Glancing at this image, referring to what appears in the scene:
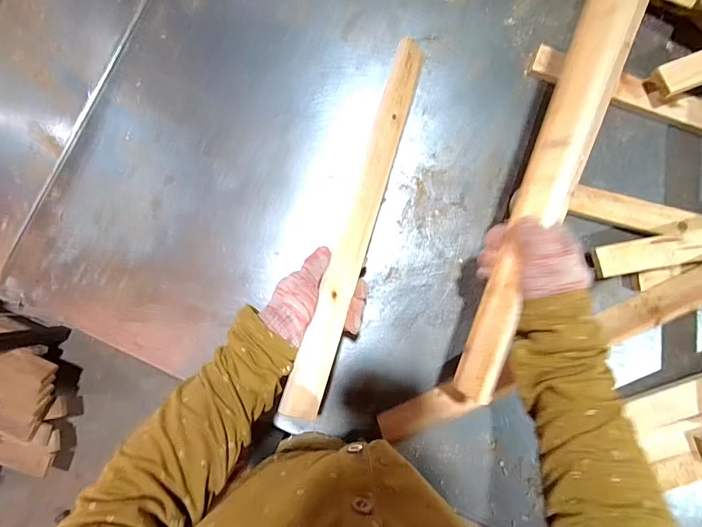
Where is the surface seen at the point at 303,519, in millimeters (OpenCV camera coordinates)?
(-26, 143, 201)

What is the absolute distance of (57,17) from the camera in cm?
51.9

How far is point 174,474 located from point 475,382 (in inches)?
11.08

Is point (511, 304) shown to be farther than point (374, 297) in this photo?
No

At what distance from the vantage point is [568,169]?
0.351 m

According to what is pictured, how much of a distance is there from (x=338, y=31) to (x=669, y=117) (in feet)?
1.593

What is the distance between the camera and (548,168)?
0.359 m

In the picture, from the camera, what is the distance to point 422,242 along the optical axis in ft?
1.677

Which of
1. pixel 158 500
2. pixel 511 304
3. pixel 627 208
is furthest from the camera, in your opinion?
pixel 627 208

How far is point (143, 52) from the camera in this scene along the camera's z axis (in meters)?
0.517

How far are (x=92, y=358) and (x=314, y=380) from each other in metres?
1.194

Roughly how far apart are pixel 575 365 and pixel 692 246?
30.6cm

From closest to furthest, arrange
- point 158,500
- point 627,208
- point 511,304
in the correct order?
point 158,500 < point 511,304 < point 627,208

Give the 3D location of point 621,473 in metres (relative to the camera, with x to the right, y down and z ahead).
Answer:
(0.210, 0.163, 0.279)

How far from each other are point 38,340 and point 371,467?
1.348m

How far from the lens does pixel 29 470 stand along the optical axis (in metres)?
1.057

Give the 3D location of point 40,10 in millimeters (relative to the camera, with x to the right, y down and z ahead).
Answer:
(-445, -362, 515)

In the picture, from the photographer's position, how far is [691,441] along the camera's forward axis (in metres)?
0.466

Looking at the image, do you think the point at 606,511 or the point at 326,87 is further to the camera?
the point at 326,87

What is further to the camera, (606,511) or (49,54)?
(49,54)

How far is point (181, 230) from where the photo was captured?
513 millimetres

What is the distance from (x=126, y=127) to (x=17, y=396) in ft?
3.352

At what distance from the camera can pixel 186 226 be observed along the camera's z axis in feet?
1.682
